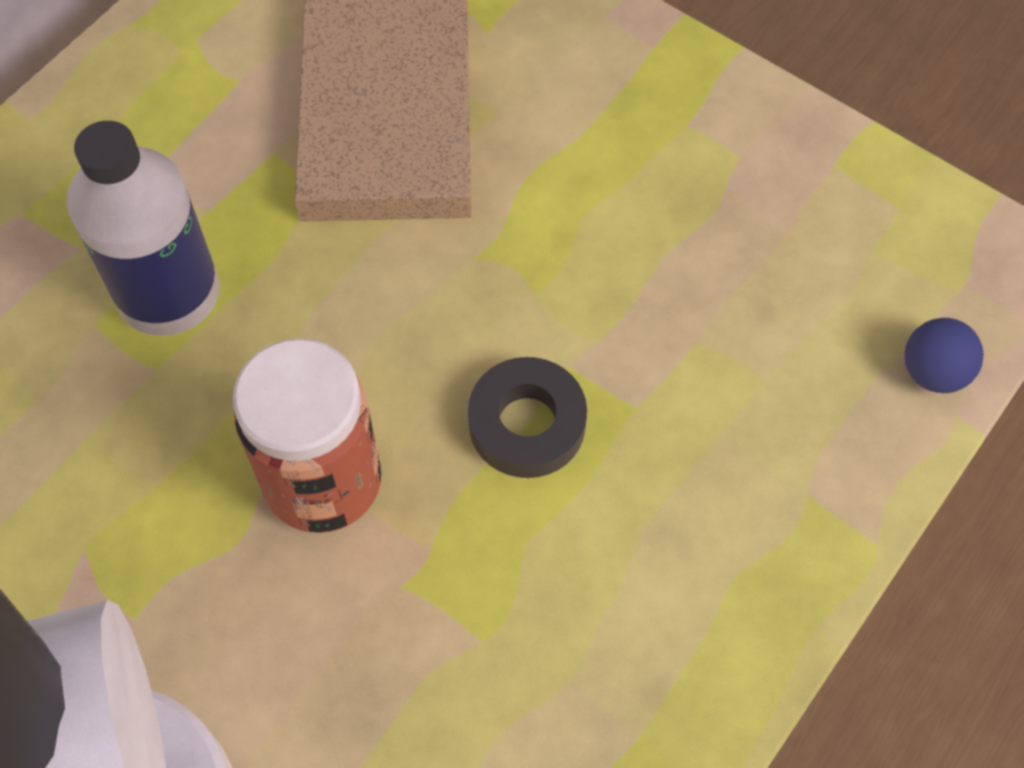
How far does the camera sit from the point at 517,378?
786 mm

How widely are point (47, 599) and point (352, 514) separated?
168 millimetres

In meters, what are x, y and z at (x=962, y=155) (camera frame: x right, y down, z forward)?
(0.612, -0.310, 1.906)

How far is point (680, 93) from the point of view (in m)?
0.90

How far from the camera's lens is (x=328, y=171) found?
0.84 metres

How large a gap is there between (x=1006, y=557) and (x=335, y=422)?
120.3 cm

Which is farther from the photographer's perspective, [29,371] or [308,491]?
[29,371]

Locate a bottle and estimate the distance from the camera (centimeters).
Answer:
(141, 231), 72.7 centimeters

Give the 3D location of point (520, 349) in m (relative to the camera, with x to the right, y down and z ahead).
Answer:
(0.005, -0.020, 0.815)

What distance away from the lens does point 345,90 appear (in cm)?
86.6

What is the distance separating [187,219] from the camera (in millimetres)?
752

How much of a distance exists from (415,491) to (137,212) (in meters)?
0.21

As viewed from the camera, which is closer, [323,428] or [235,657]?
[323,428]

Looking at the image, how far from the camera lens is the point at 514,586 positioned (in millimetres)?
752

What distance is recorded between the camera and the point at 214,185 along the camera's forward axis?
0.86 metres

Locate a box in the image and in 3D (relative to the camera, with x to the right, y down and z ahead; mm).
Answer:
[384,111], at (-78, -167, 860)

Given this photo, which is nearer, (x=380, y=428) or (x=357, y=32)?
(x=380, y=428)

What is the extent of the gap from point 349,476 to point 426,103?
0.881 ft

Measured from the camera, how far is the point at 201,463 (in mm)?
783
